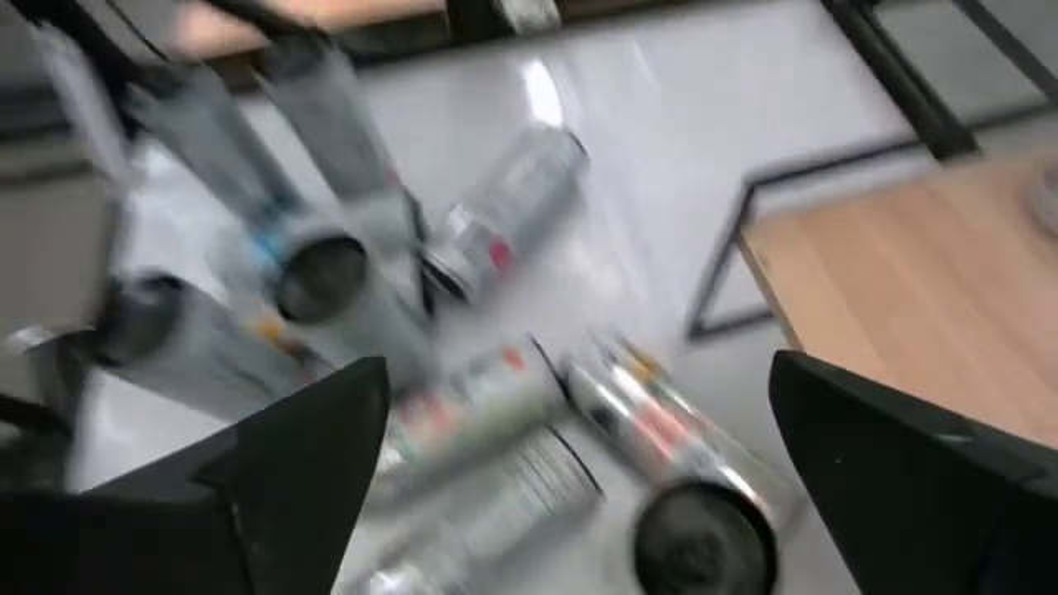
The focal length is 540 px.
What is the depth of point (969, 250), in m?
0.253
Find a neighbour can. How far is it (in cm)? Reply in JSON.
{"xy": [171, 344], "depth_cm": 26.0}
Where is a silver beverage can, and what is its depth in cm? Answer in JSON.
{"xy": [460, 418], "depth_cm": 33.0}
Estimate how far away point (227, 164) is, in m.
0.384
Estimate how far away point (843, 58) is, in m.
0.520
